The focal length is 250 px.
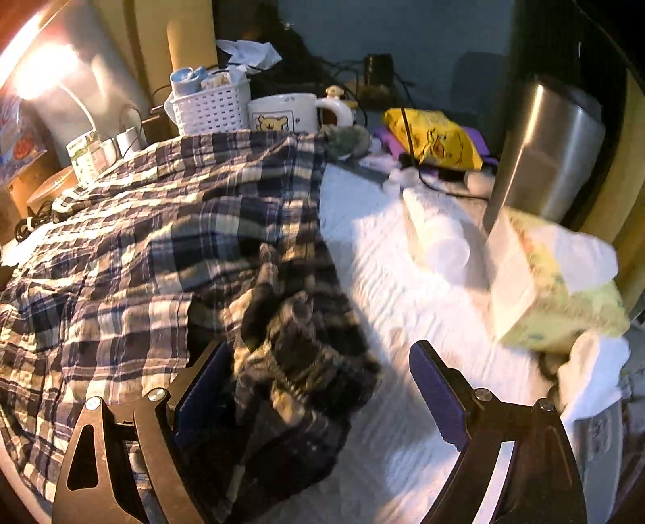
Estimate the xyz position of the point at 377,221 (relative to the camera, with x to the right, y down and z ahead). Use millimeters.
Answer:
(48, -45, 199)

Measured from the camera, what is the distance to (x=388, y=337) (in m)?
0.132

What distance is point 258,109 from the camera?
0.252m

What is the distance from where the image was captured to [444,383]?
0.076 m

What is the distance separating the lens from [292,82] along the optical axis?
0.317 meters

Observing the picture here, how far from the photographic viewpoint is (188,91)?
8.21 inches

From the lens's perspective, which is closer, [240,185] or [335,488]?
[335,488]

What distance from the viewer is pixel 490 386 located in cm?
10.6

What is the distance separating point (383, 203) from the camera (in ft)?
0.706

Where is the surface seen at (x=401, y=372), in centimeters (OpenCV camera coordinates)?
(4.2, 5.0, 11.8)

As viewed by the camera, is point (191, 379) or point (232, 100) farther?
point (232, 100)

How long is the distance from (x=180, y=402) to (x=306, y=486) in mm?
68

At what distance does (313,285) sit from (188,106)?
279 mm

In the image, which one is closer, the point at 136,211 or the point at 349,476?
the point at 349,476

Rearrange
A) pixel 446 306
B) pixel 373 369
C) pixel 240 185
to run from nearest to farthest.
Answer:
1. pixel 373 369
2. pixel 446 306
3. pixel 240 185

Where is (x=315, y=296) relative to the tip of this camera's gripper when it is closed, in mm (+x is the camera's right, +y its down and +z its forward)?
(-3, -25, 10)

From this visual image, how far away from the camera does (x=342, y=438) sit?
96 millimetres

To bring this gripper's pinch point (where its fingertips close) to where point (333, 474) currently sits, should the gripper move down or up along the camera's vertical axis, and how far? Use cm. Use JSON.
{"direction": "down", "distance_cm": 5.4}

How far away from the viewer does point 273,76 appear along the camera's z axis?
302mm

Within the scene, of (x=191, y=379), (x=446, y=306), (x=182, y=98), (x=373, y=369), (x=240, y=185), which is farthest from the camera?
(x=182, y=98)

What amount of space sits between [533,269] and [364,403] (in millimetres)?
113

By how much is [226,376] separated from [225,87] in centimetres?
29.9

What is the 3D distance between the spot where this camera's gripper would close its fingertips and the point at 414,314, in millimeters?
58

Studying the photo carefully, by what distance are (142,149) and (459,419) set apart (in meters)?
0.536

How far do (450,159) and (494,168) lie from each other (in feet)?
0.343

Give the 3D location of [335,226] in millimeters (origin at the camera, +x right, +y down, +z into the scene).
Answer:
(12, -39, 196)

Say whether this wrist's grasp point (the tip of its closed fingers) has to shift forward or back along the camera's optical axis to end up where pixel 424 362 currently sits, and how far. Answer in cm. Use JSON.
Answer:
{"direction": "back", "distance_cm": 3.6}
